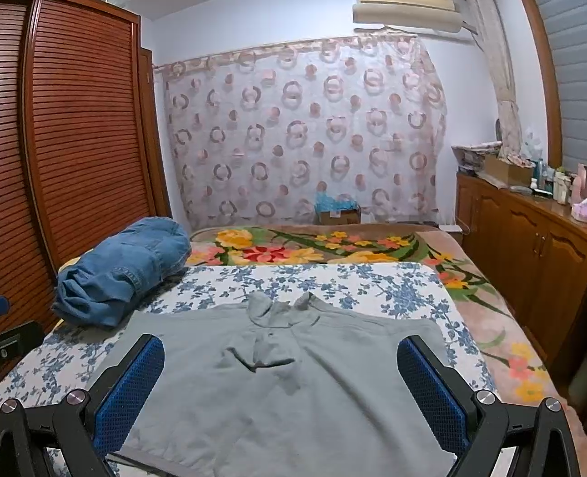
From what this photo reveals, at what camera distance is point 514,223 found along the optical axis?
1240 millimetres

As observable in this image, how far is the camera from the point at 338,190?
2187 mm

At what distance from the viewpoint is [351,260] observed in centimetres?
115.4

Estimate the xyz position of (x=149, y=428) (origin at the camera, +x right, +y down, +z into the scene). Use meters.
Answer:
(-0.133, 0.175, 0.196)

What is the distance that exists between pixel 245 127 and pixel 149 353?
7.428 ft

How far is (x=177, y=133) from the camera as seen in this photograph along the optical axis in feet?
7.273

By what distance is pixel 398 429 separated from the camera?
0.187m

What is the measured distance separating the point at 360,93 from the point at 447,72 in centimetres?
77.3

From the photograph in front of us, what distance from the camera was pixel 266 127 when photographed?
2106 mm

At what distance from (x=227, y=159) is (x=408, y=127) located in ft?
4.801

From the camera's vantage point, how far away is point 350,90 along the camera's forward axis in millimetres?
1926

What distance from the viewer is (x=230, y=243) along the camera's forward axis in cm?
138.4

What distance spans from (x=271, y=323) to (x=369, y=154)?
1.965m

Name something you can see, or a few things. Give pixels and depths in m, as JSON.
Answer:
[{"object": "flowered blanket", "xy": [306, 243], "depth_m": 1.357}]

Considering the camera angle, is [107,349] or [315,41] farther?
[315,41]

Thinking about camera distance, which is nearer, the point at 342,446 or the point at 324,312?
the point at 342,446

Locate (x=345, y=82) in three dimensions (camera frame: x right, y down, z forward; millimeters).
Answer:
(406, -1189, 1912)

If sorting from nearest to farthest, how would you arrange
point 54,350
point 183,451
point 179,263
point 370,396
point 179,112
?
point 183,451 < point 370,396 < point 54,350 < point 179,263 < point 179,112
